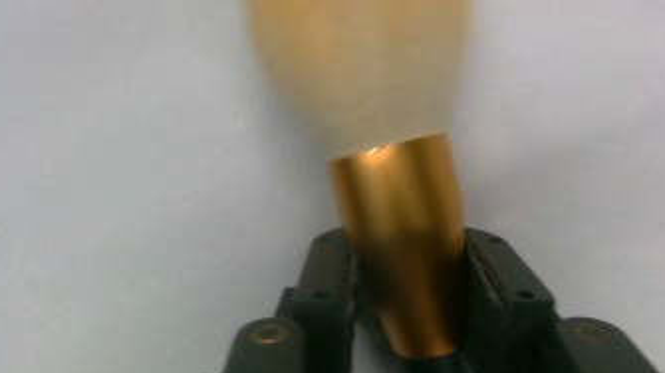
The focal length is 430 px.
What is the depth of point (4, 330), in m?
0.110
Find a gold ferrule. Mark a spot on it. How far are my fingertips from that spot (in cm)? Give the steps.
Where the fingertips would meet: at (402, 267), depth ≈ 11.4 cm
Gold ferrule: at (398, 201), depth ≈ 7.3 cm
Ahead = object depth − fingertip depth = 7.3 − 11.4 = -4.1 cm
Right of the fingertips ≈ -0.4 cm
Down from the fingertips ≈ -1.4 cm
Distance = √(ahead² + right² + down²) = √((-4.1)² + (-0.4)² + (-1.4)²) = 4.4 cm
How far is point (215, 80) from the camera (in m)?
0.102
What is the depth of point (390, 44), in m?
0.082
